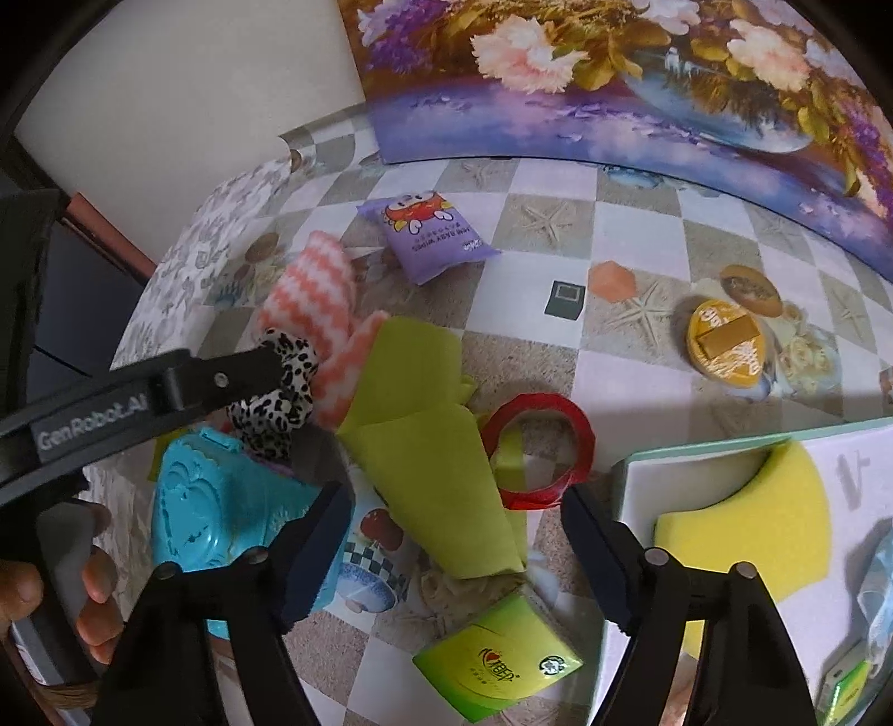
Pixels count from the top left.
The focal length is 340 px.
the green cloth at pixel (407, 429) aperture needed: 5 centimetres.
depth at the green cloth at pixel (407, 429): 15 centimetres.
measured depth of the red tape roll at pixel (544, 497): 14 centimetres.
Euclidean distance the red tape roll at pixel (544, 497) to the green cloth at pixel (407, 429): 7 centimetres.
